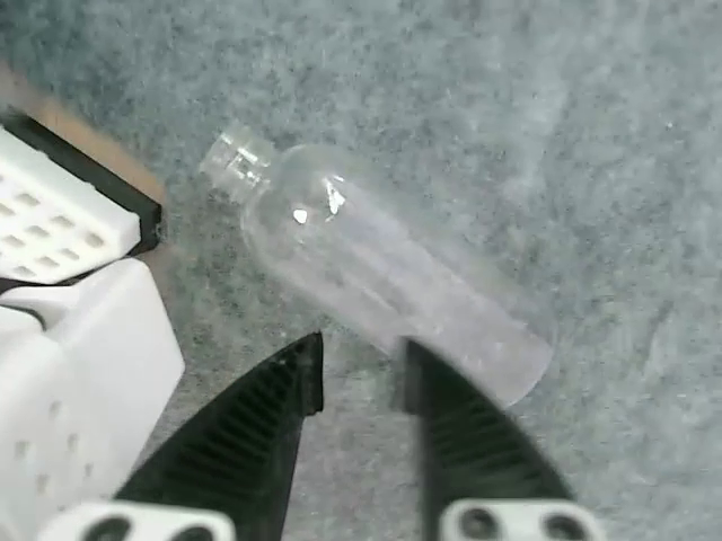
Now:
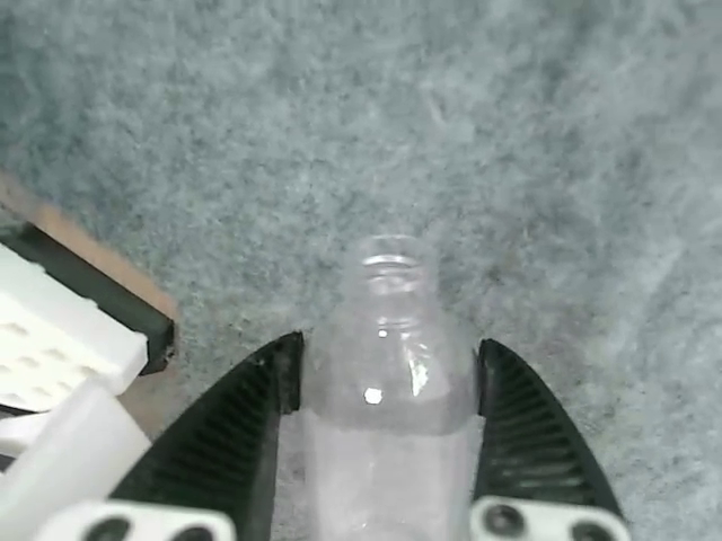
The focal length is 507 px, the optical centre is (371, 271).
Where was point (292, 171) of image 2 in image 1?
[256, 50]
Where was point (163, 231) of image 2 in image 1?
[149, 113]
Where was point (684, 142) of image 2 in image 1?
[561, 5]
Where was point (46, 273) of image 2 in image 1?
[49, 158]
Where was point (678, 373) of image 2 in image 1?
[583, 214]
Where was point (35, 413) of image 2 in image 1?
[45, 285]
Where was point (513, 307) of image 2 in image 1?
[446, 162]
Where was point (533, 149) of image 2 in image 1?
[447, 18]
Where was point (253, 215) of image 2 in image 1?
[225, 93]
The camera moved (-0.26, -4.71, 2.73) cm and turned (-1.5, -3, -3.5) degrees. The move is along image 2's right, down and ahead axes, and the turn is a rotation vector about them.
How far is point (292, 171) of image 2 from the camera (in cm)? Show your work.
Same point in image 1: (256, 50)
Lens distortion: small
Corrected for the turn = (256, 50) rotated by (1.5, 3, 3.5) degrees = (296, 30)
Disparity in y = 30 - 171 = -141 px
Pixels from centre = 30 - 271 = -241 px
Depth = (focal length · move down - pixels from centre · move ahead) / disparity = (507 · (-4.71) - (-241) · 2.73) / (-141) = (-2387.97 - (-657.93)) / (-141) = -1730.04 / (-141) = 12.3 cm
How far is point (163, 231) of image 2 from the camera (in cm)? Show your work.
Same point in image 1: (149, 113)
Lens distortion: small
Corrected for the turn = (149, 113) rotated by (1.5, 3, 3.5) degrees = (188, 89)
Disparity in y = 89 - 231 = -142 px
Pixels from centre = 89 - 271 = -182 px
Depth = (focal length · move down - pixels from centre · move ahead) / disparity = (507 · (-4.71) - (-182) · 2.73) / (-142) = (-2387.97 - (-496.86)) / (-142) = -1891.11 / (-142) = 13.3 cm
